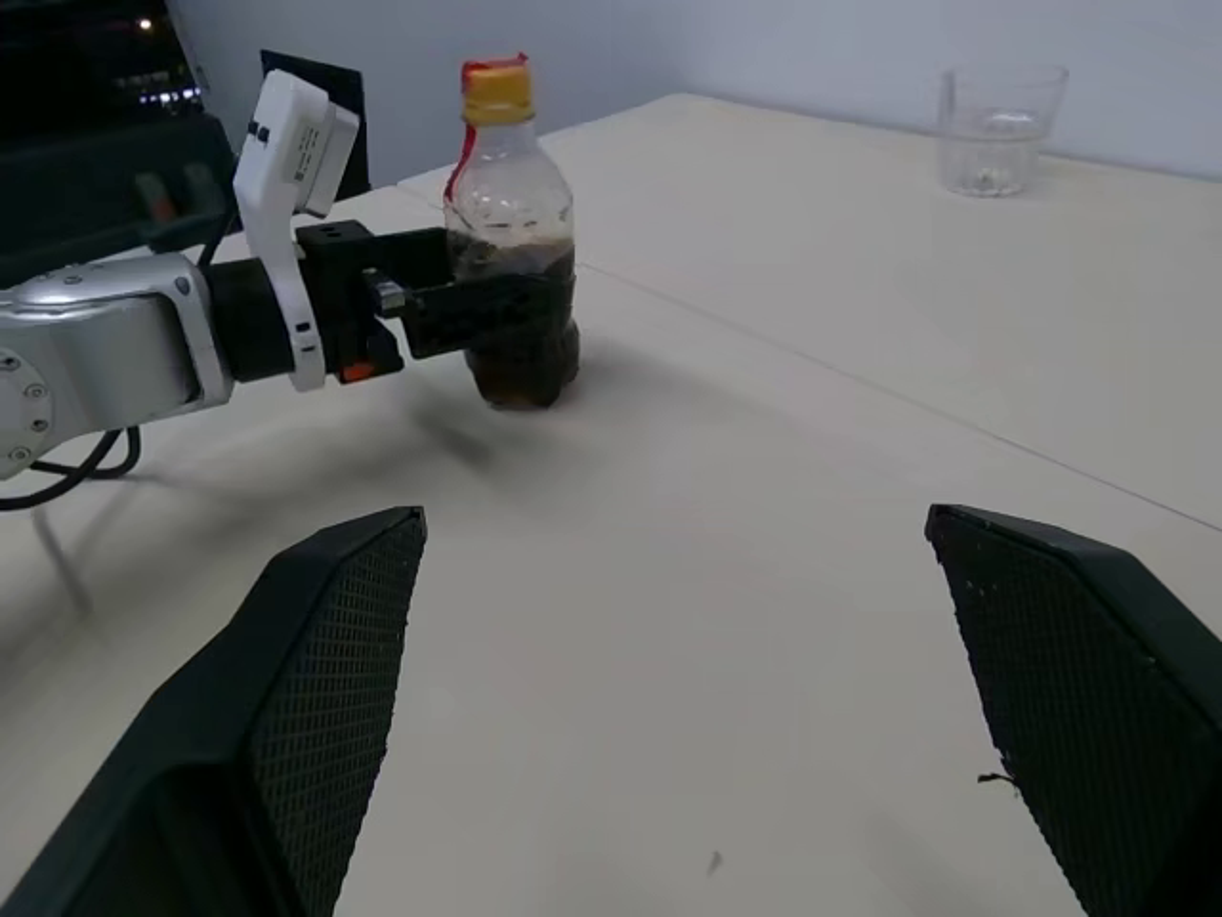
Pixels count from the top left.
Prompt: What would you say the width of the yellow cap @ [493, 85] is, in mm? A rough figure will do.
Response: 26 mm

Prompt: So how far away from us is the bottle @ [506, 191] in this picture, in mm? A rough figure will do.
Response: 303 mm

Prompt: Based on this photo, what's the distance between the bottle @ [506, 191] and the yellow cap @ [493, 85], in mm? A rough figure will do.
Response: 40 mm

